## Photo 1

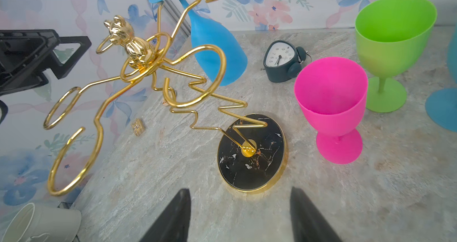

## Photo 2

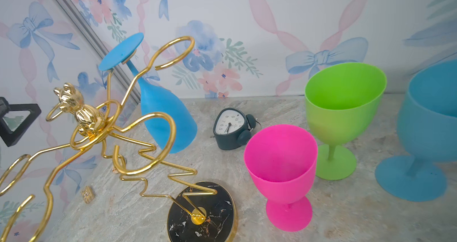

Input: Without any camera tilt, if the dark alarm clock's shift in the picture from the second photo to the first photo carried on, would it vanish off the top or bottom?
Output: Top
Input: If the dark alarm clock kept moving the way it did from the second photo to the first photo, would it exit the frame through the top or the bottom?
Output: The top
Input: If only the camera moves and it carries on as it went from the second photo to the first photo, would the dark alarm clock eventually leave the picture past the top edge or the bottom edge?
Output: The top edge
